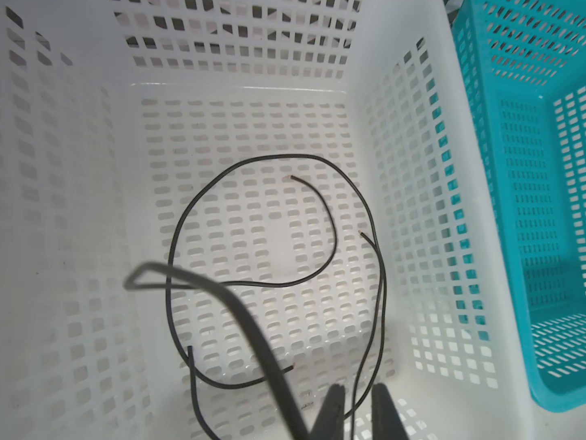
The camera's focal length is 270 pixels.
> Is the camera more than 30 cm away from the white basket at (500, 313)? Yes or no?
no
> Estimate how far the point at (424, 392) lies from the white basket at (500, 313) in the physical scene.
approximately 10.8 cm
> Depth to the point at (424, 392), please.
approximately 21.2 cm
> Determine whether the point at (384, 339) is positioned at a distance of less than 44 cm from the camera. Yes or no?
yes
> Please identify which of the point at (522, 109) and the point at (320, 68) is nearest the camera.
the point at (320, 68)
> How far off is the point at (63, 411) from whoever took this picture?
approximately 14.5 cm
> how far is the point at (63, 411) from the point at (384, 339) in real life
approximately 21.6 cm
